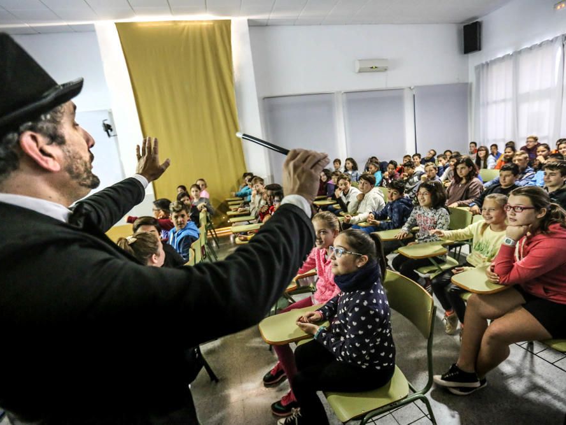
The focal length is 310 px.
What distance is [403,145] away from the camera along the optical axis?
7.71 metres

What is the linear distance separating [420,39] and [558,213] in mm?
7315

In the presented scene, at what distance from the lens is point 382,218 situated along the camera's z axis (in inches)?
143

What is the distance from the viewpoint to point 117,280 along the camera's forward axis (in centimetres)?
47

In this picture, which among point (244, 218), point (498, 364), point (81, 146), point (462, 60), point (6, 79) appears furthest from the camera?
point (462, 60)

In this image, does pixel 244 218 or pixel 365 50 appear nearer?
pixel 244 218

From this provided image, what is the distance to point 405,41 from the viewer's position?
727 centimetres

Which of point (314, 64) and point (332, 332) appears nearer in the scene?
point (332, 332)

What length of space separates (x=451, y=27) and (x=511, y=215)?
25.6ft

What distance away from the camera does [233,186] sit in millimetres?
6751

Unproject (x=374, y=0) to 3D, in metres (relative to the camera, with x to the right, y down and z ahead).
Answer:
(1.71, -3.92, 5.78)

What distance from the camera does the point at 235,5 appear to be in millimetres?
5504

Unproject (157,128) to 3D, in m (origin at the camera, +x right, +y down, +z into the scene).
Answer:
(-2.48, -1.67, 6.32)

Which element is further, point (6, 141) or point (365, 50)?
point (365, 50)

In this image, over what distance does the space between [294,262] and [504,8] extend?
879cm

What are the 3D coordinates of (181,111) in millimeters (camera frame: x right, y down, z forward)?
(-2030, -2014, 6371)

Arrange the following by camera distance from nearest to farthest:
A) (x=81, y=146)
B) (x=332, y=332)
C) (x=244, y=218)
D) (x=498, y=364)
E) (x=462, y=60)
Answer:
1. (x=81, y=146)
2. (x=332, y=332)
3. (x=498, y=364)
4. (x=244, y=218)
5. (x=462, y=60)

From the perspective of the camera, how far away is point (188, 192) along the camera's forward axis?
21.4ft

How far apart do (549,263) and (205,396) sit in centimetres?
210

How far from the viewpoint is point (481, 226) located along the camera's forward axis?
2386 millimetres

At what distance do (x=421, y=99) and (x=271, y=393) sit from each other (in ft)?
25.0

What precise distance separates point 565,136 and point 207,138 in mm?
6927

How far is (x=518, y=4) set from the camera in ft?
20.4
